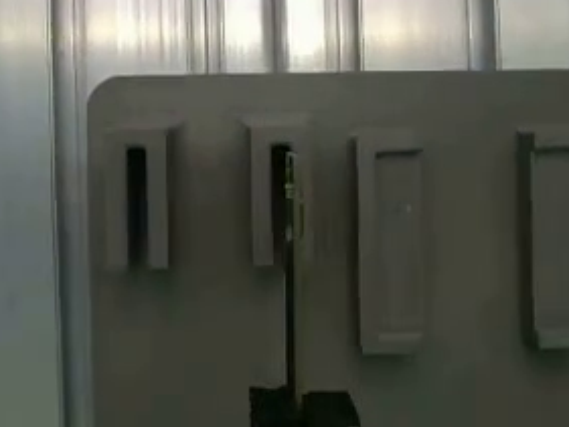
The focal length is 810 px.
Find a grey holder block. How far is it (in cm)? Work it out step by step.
Position in the image: (557, 154)
Edge pixels: (558, 127), (563, 348)
Span in the image = sqrt((563 - 558)^2 + (348 - 127)^2) = 221 px
Actual span ≈ 5.9 cm
Depth = focal length * actual span / span in the image = 810 * 5.9 / 221 = 21.6 cm
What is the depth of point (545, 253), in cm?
21.5
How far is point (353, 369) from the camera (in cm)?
22.2
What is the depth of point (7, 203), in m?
0.229
